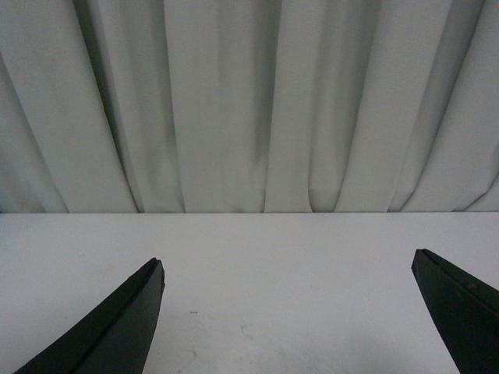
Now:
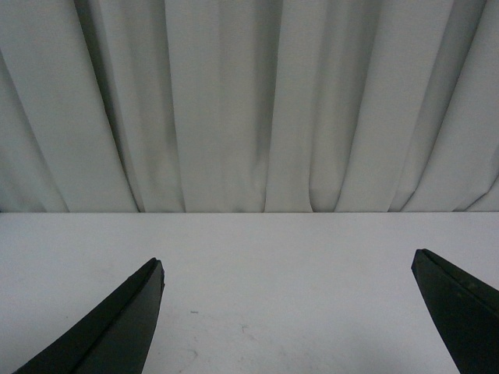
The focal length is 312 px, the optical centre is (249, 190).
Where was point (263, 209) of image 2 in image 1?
[262, 210]
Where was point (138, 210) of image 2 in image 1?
[137, 211]
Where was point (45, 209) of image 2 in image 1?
[45, 210]
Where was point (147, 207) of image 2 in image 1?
[147, 208]
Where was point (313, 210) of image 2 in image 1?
[313, 211]
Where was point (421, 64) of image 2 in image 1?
[420, 64]
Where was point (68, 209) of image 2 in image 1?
[67, 210]
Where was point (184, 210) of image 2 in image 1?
[183, 211]
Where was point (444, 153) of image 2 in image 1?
[444, 153]
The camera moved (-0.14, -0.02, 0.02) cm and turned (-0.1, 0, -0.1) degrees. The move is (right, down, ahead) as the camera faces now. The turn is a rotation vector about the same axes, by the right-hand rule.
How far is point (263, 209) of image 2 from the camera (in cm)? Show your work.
In image 1: (262, 210)
Lens distortion: small
With the camera's turn undone = (262, 210) rotated by (0.1, 0, 0.1) degrees = (262, 209)
Disparity in x = 262 - 263 = -1 px, too small to triangulate
Depth by eye ≈ 56.7 cm
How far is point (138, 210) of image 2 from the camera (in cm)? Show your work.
In image 1: (137, 211)
Lens distortion: small
With the camera's turn undone = (137, 211) rotated by (0.1, 0, 0.1) degrees = (137, 210)
Disparity in x = 137 - 138 = -1 px, too small to triangulate
Depth by eye ≈ 58.2 cm
